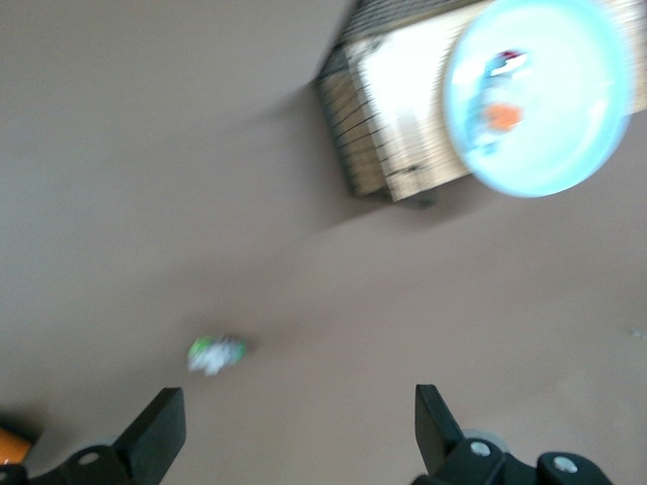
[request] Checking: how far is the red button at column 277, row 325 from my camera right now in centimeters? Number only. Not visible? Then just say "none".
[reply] none
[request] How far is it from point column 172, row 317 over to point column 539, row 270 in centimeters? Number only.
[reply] 54.3
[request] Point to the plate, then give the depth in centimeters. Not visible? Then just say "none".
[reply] column 556, row 141, 40.8 cm
